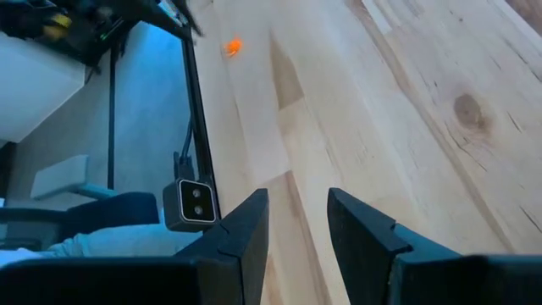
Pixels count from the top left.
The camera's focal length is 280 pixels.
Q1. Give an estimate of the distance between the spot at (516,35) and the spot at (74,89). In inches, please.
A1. 127.1 in

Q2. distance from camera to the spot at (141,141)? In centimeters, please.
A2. 180.3 cm

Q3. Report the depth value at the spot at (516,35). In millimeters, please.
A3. 211 mm

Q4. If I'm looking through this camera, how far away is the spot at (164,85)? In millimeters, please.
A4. 1846 mm

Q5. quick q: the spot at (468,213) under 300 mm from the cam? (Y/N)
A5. Y

